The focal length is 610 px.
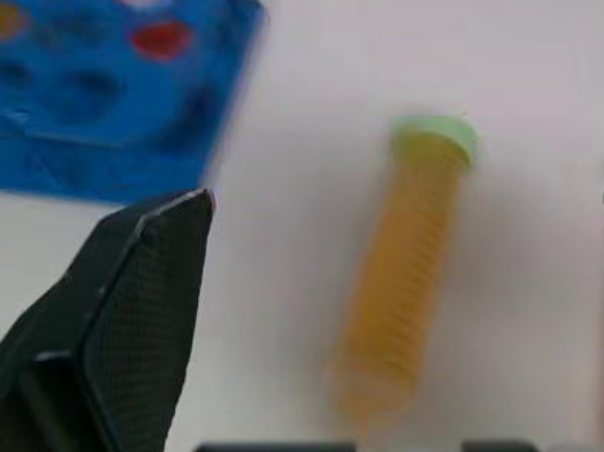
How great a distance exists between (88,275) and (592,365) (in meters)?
0.174

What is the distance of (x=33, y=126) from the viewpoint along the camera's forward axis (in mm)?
213

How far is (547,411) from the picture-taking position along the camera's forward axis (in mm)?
187

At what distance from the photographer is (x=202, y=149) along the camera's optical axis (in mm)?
251

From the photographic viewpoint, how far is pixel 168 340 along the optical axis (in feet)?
0.273

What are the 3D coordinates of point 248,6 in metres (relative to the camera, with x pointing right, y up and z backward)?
(-0.026, 0.106, -0.291)

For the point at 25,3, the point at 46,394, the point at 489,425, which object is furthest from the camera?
the point at 25,3

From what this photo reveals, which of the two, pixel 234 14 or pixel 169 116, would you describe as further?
pixel 234 14

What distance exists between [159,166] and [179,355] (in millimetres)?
172

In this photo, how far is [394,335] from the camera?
185 millimetres

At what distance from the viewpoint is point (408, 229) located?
203 millimetres

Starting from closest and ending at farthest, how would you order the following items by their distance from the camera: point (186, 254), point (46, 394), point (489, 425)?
1. point (46, 394)
2. point (186, 254)
3. point (489, 425)

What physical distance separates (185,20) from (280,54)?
0.191 feet

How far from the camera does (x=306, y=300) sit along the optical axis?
217 millimetres

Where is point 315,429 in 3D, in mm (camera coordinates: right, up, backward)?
(5, -64, -196)

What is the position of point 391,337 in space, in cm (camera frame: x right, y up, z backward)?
(2.7, -3.4, -18.5)

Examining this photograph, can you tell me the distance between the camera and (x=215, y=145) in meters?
0.253

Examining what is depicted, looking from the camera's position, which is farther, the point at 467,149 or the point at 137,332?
the point at 467,149

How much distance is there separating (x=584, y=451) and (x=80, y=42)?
227 millimetres

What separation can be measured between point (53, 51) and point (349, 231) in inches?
5.07

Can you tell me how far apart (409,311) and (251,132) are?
0.365 ft

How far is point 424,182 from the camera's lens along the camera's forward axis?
20.9 centimetres

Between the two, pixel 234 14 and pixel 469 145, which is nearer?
pixel 469 145
